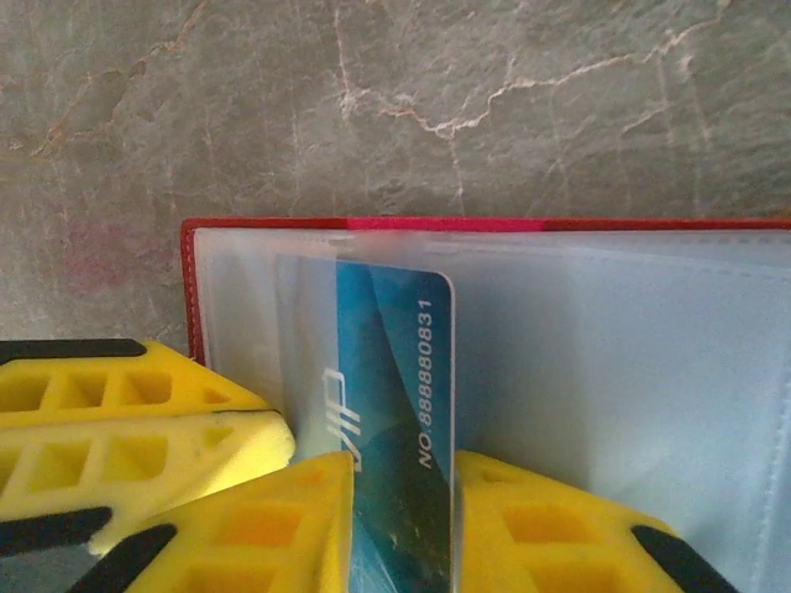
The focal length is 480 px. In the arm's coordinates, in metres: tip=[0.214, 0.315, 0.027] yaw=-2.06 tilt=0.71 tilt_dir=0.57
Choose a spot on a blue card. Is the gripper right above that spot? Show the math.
Blue card: pixel (393, 358)
Going straight down, the gripper lands at: (402, 474)
Error right in the picture ≈ 0.006 m
Error up in the picture ≈ 0.026 m
Picture right, in the arm's axes = (cos(yaw), sin(yaw)) = (cos(-2.06), sin(-2.06)) = (-0.470, -0.883)
Picture up, in the arm's axes = (-sin(yaw), cos(yaw)) = (0.883, -0.470)
Move = error right · picture right + error up · picture up = 0.006 · (-0.470, -0.883) + 0.026 · (0.883, -0.470) = (0.020, -0.018) m
Target = tip + move = (0.214, 0.315) + (0.020, -0.018) = (0.234, 0.297) m
Length of the move = √(0.020² + (-0.018)²) = 0.027 m
Lined up (within 0.02 m)? 0.027 ≥ 0.02, so no
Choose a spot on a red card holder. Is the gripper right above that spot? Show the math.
Red card holder: pixel (494, 225)
Going straight down, the gripper lands at: (402, 474)
Error right in the picture ≈ 0.014 m
Error up in the picture ≈ 0.047 m
Picture right, in the arm's axes = (cos(yaw), sin(yaw)) = (cos(-2.06), sin(-2.06)) = (-0.470, -0.883)
Picture up, in the arm's axes = (-sin(yaw), cos(yaw)) = (0.883, -0.470)
Move = error right · picture right + error up · picture up = 0.014 · (-0.470, -0.883) + 0.047 · (0.883, -0.470) = (0.035, -0.034) m
Target = tip + move = (0.214, 0.315) + (0.035, -0.034) = (0.249, 0.281) m
Length of the move = √(0.035² + (-0.034)²) = 0.049 m
Lined up (within 0.02 m)? 0.049 ≥ 0.02, so no
